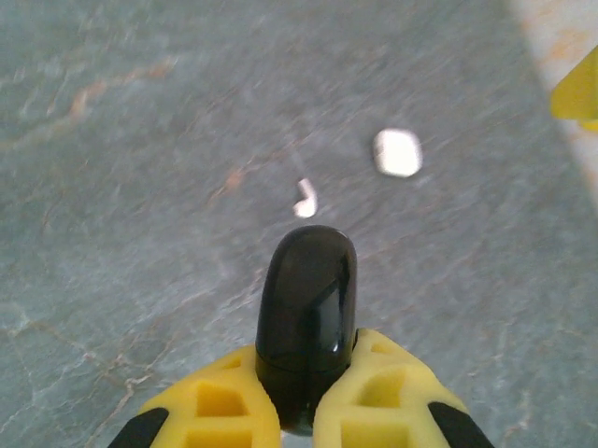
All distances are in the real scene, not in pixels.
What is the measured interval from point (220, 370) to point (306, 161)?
0.848 ft

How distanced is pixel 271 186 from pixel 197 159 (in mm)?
60

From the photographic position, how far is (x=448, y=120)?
1.413ft

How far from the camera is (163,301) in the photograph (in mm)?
234

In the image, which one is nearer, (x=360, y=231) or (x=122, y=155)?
(x=122, y=155)

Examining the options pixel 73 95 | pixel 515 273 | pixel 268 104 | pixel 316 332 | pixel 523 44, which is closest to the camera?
pixel 316 332

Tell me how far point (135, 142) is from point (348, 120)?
0.643ft

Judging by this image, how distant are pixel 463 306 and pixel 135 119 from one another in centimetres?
33.4

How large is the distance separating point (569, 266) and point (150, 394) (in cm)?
50.9

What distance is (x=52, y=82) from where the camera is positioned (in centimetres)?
23.8

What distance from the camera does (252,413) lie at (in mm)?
60

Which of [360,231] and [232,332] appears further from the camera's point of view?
[360,231]

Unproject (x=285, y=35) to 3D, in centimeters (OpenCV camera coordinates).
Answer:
(-0.9, -18.0, 34.6)

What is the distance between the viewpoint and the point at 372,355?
0.247 ft

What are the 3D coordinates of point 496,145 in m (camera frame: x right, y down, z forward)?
(0.258, -0.102, 0.466)

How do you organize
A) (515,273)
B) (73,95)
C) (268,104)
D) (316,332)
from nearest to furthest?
(316,332)
(73,95)
(268,104)
(515,273)

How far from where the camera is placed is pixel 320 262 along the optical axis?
79mm

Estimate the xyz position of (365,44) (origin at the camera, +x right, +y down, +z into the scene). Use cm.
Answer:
(7.8, -19.7, 39.8)

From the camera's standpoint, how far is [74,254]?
0.218 m

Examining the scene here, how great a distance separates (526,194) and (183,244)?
43.5 cm

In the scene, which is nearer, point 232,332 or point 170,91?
point 232,332

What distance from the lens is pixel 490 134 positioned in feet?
1.528

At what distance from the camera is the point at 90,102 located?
0.246m
